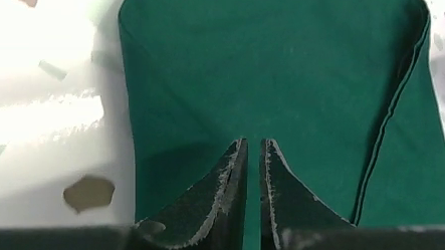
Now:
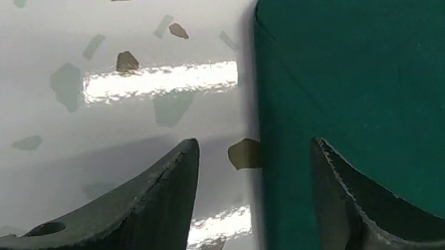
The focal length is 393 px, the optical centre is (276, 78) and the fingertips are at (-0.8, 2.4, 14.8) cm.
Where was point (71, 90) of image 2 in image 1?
out of view
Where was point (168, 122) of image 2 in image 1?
out of view
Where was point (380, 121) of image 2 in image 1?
[254, 133]
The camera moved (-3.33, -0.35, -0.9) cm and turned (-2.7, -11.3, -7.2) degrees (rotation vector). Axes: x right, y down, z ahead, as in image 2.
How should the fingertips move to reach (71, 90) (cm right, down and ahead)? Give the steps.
Match in image 1: out of view, so can't triangulate
Depth by eye ≈ 14.1 cm
Right of the camera = (x − centre x) × depth ÷ focal length = (71 − 276) × 14.1 ÷ 393 = -7.4 cm
Down from the camera = (y − centre y) × depth ÷ focal length = (90 − 78) × 14.1 ÷ 393 = 0.4 cm
From the fingertips = (right, down, depth) − fingertips = (-7.4, 0.4, 14.1) − (-0.8, 2.4, 14.8) = (-6.6, -2.0, -0.7) cm
Would closing now pinch that exact spot? no
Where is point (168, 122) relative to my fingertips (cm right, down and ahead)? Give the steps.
Match in image 1: out of view, so can't triangulate
Depth by eye ≈ 15.8 cm
Right of the camera = (x − centre x) × depth ÷ focal length = (168 − 276) × 15.8 ÷ 393 = -4.3 cm
Down from the camera = (y − centre y) × depth ÷ focal length = (122 − 78) × 15.8 ÷ 393 = 1.8 cm
From the fingertips = (right, down, depth) − fingertips = (-4.3, 1.8, 15.8) − (-0.8, 2.4, 14.8) = (-3.5, -0.6, 1.0) cm
Would closing now pinch that exact spot? maybe
